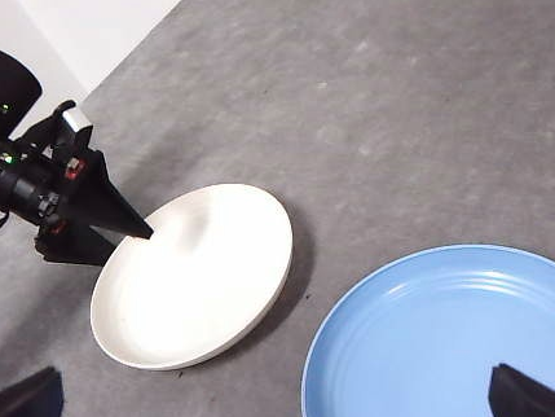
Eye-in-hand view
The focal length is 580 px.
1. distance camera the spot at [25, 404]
It's about 104 mm away.
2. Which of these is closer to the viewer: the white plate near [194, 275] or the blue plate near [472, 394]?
The nearer one is the blue plate.
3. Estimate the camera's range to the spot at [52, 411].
It's 117 mm away.
